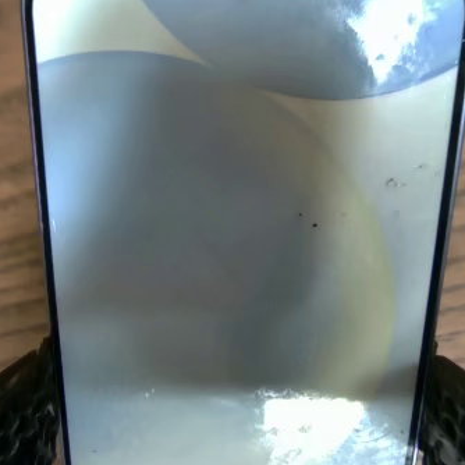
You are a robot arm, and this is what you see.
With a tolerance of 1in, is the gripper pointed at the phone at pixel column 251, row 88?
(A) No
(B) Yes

A

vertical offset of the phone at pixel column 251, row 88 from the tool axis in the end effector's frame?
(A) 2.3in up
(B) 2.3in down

A

